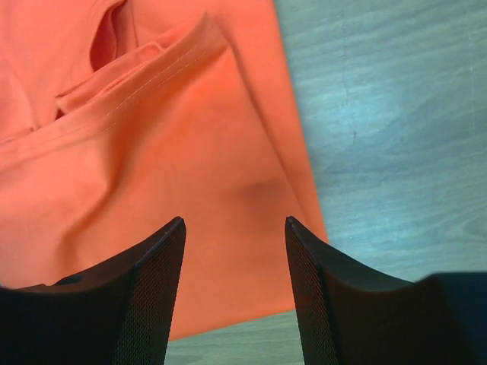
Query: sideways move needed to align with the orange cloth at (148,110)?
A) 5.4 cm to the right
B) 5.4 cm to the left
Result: B)
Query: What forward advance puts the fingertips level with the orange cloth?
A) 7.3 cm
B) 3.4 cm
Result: A)
